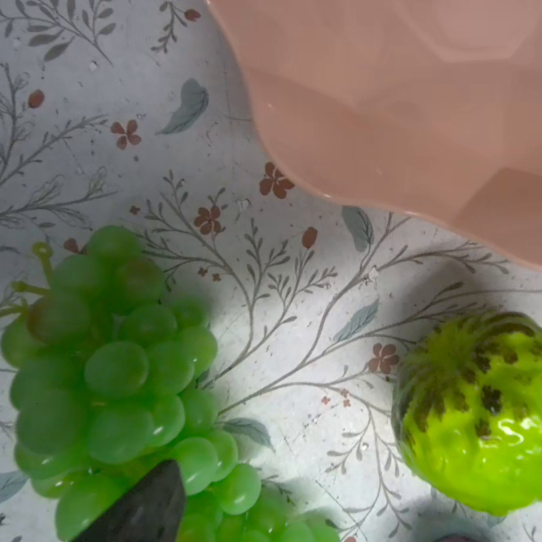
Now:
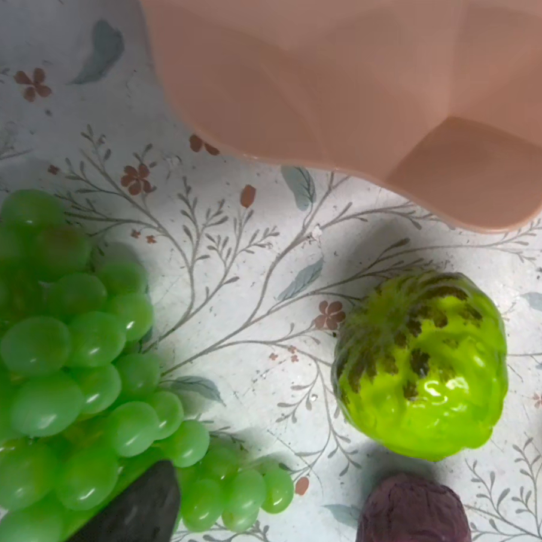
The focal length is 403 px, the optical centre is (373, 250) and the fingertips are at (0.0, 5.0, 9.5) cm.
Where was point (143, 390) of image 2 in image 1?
[202, 427]
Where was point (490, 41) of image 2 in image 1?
out of view
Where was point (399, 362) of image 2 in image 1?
[469, 399]
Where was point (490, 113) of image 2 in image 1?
out of view
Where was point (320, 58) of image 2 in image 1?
[382, 114]
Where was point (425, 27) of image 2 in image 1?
[478, 89]
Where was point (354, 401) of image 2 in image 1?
[420, 441]
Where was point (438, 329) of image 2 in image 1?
[508, 365]
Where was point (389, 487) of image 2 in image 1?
out of view
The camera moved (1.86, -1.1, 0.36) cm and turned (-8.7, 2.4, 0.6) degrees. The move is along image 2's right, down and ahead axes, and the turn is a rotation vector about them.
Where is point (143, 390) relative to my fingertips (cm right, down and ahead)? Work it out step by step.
Same point in image 1: (202, 427)
Lens distortion: small
With the camera's turn undone = (202, 427) rotated by (8.7, -2.4, -0.6) degrees = (193, 362)
Disparity in x = 193 - 143 = 50 px
Pixels from centre = 193 - 373 = -180 px
Depth = (focal length * move right - pixels from centre * move ahead) / disparity = (403 * 1.86 - (-180) * 0.36) / 50 = (749.58 - (-64.8)) / 50 = 814.38 / 50 = 16.3 cm
Right of the camera ≈ -9.3 cm
Down from the camera ≈ 5.3 cm
Offset = (right, down, depth) - fingertips = (-9.3, 5.3, 16.3) - (0.0, 5.0, 9.5) = (-9.3, 0.3, 6.8) cm
Is that point where the fingertips would close? no
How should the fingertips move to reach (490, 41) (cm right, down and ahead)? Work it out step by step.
Same point in image 1: out of view, so can't triangulate
Depth ≈ 16.9 cm
Right of the camera ≈ 4.9 cm
Down from the camera ≈ -8.2 cm
Offset = (right, down, depth) - fingertips = (4.9, -8.2, 16.9) - (0.0, 5.0, 9.5) = (4.9, -13.2, 7.4) cm
Is that point where the fingertips would close? no
